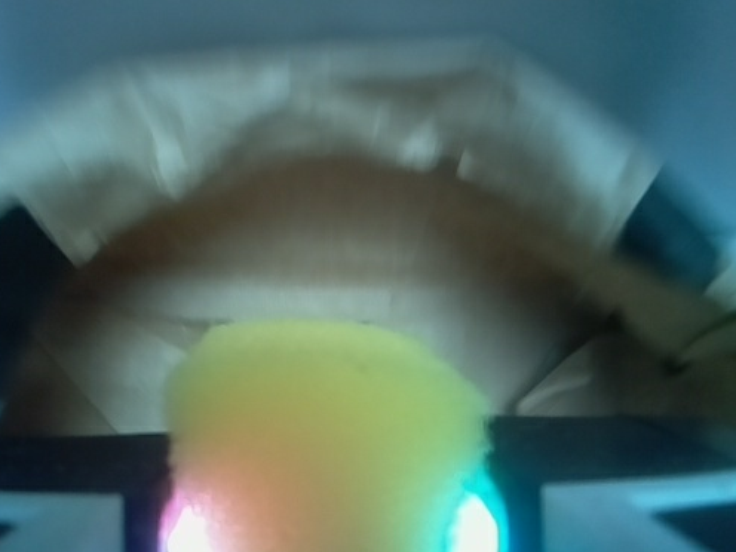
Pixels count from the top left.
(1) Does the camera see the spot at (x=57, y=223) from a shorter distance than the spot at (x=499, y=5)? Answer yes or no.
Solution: yes
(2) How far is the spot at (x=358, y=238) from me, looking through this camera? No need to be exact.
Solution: 0.19 meters
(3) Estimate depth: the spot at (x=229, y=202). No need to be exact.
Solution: 0.18 meters
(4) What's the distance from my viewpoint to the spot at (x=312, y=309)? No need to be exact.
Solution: 0.19 meters
